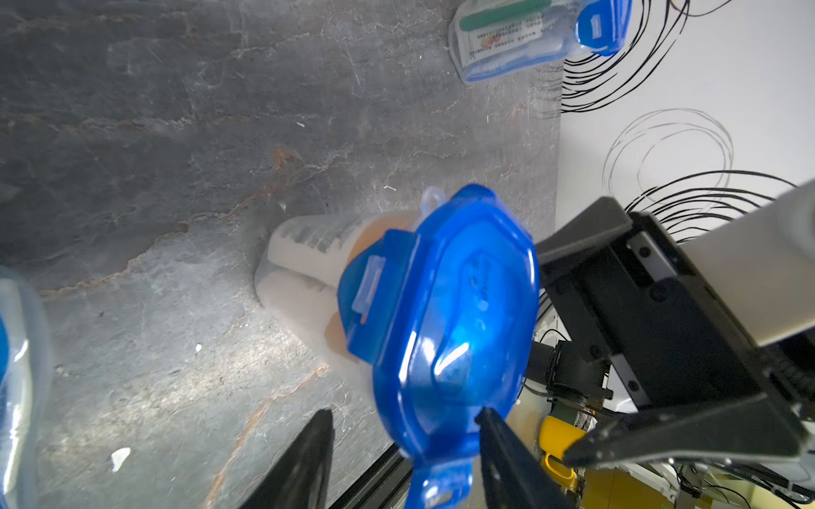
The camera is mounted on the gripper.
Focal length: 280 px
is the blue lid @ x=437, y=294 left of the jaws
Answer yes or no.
No
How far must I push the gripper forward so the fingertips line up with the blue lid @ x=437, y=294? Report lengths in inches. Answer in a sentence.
Moving straight along its axis, the tool tip reaches the level of the blue lid @ x=437, y=294 after 0.5 inches.
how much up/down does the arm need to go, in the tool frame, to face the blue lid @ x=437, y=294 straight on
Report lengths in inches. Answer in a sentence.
In the wrist view, the vertical jog that puts the tool tip in line with the blue lid @ x=437, y=294 is 1.5 inches up.
